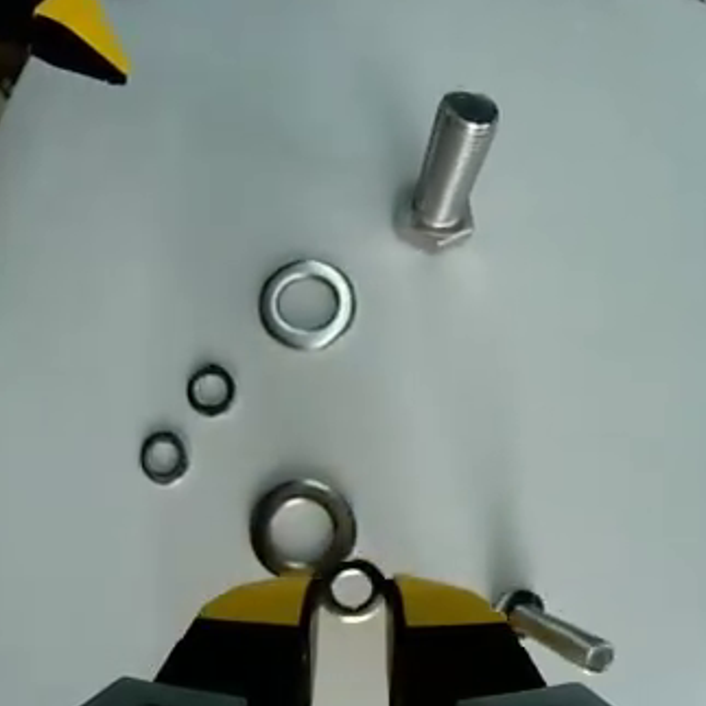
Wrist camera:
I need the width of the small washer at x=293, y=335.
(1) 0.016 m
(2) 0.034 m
(2) 0.034 m
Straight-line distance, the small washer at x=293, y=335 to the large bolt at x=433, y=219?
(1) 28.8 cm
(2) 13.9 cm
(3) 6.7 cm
(3) 6.7 cm
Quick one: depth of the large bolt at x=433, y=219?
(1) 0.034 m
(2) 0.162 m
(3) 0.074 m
(2) 0.162 m
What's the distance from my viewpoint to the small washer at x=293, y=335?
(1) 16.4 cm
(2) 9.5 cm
(1) 16.4 cm
